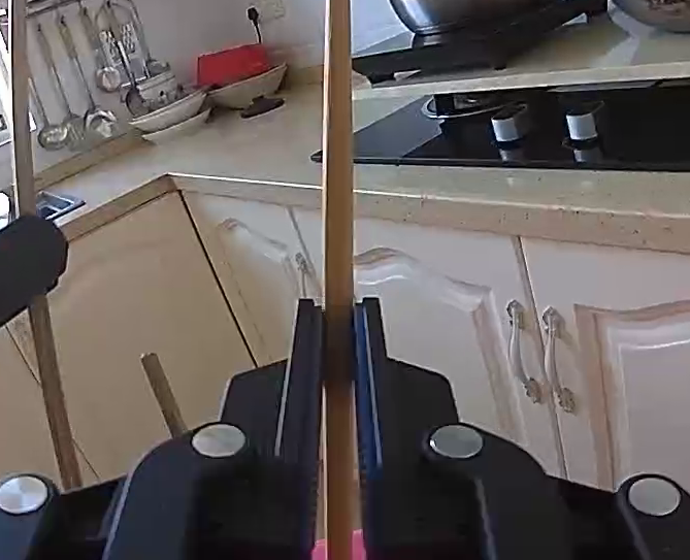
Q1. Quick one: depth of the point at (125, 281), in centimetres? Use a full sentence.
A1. The estimated depth of the point at (125, 281) from the camera is 119.4 centimetres.

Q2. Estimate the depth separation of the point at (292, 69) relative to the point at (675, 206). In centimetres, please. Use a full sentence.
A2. Relative to the camera, the point at (292, 69) is deeper than the point at (675, 206) by 127.9 centimetres.

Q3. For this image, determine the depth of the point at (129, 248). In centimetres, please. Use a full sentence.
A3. From the viewpoint of this photo, the point at (129, 248) is 118.6 centimetres away.

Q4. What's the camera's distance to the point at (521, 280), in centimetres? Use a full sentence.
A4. From the viewpoint of this photo, the point at (521, 280) is 62.8 centimetres away.

